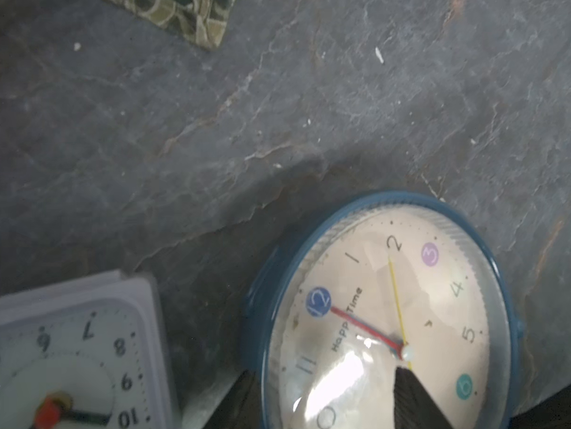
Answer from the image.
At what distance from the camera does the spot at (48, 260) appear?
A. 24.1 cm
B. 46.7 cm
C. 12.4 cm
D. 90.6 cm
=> C.
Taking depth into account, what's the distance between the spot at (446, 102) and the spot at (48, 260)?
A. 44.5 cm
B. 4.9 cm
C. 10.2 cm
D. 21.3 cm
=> D.
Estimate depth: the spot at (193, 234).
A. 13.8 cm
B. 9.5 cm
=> A.
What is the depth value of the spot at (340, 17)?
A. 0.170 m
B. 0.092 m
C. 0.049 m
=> A.
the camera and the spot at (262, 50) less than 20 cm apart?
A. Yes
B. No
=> A.
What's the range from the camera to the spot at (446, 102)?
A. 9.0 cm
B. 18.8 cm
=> B.
